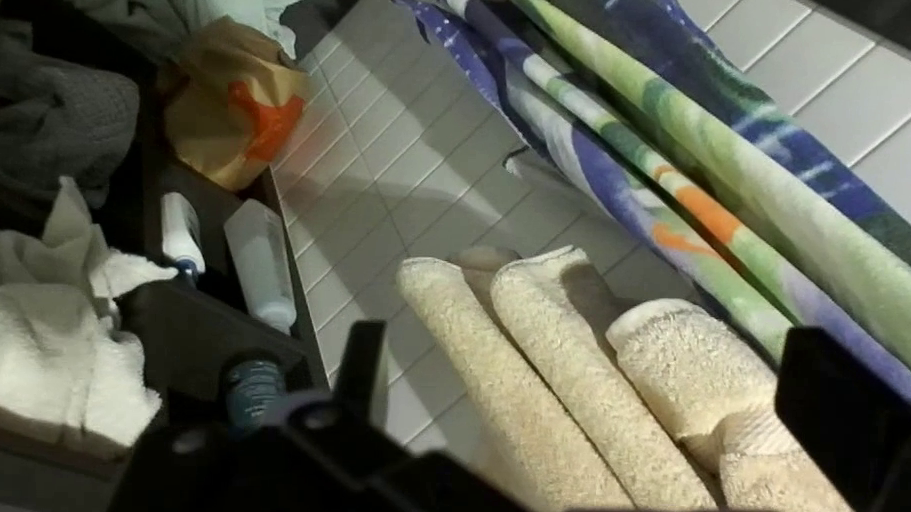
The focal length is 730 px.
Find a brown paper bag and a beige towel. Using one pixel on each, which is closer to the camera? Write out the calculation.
Brown paper bag: at (232, 87), depth ≈ 100.9 cm
Beige towel: at (703, 380), depth ≈ 39.8 cm
Compare the depths: 39.8 < 100.9
Closer to the camera: beige towel
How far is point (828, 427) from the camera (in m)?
0.14
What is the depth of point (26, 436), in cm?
50.7
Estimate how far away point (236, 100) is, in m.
1.01
